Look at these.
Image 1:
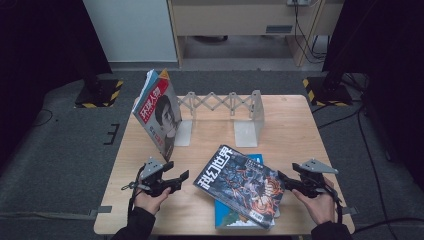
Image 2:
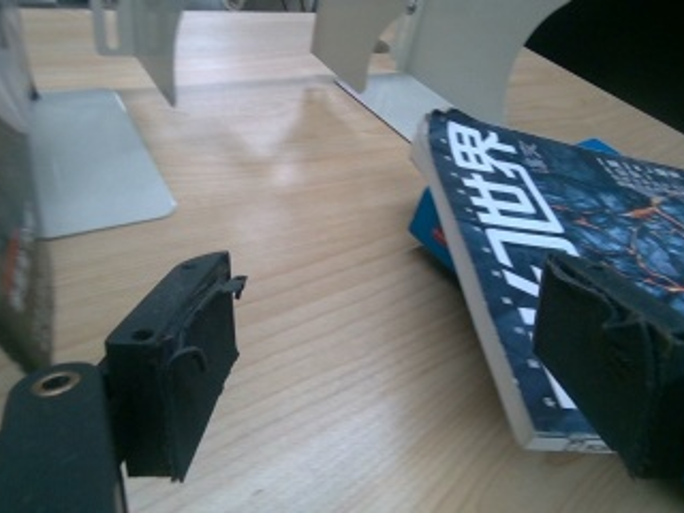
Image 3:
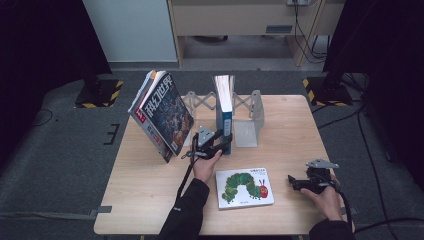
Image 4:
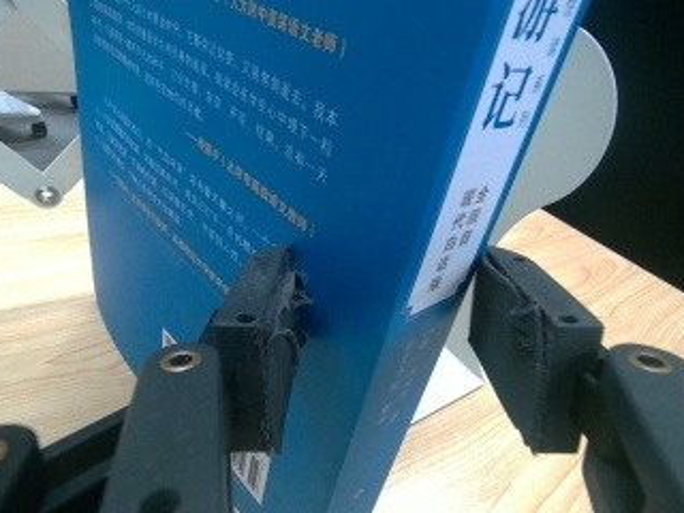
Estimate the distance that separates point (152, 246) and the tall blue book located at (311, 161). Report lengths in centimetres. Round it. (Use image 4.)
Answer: About 10 cm, straight-line.
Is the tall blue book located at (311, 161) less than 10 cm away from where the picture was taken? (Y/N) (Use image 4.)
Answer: Y
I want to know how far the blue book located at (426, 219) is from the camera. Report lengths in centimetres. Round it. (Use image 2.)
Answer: 23 cm from the camera.
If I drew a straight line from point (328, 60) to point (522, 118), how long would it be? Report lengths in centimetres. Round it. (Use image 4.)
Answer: roughly 3 cm
